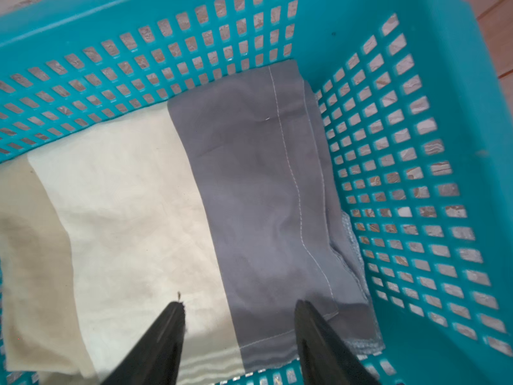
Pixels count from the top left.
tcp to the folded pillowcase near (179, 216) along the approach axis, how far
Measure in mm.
Approximately 77 mm.
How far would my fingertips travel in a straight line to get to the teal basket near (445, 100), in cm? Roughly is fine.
Something like 13 cm.
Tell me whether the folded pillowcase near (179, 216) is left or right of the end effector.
From what I can see, left.
